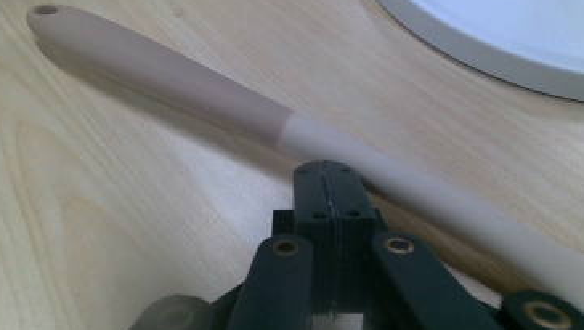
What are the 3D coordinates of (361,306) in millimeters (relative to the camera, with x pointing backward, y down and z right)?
(-75, 31, 15)

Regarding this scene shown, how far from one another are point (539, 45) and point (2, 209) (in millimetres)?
208

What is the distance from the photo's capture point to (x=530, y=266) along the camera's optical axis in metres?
0.081

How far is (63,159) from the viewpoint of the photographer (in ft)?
0.407

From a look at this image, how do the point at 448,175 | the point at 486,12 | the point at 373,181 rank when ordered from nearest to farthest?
the point at 373,181 → the point at 448,175 → the point at 486,12

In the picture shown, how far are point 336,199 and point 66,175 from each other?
0.321 feet

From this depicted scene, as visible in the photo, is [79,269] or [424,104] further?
[424,104]

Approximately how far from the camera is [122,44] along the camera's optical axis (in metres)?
0.135

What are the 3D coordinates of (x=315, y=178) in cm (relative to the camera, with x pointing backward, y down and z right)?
(-8.9, 0.3, 0.6)

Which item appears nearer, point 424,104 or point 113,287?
point 113,287

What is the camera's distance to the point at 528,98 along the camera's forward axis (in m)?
0.140

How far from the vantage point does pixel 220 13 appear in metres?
0.166

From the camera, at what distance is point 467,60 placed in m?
0.146

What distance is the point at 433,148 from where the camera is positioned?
0.128 meters

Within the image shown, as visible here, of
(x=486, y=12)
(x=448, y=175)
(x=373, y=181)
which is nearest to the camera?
(x=373, y=181)

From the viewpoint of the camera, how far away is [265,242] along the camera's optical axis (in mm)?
71

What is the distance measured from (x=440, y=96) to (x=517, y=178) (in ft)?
0.138

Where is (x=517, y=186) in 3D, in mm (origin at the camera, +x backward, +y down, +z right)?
(-120, 8, 78)

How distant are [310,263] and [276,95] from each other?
3.53 inches

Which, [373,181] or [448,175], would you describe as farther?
[448,175]

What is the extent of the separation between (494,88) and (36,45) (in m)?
0.198

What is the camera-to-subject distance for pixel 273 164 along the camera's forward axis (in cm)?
12.4

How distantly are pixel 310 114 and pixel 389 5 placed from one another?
0.242 feet
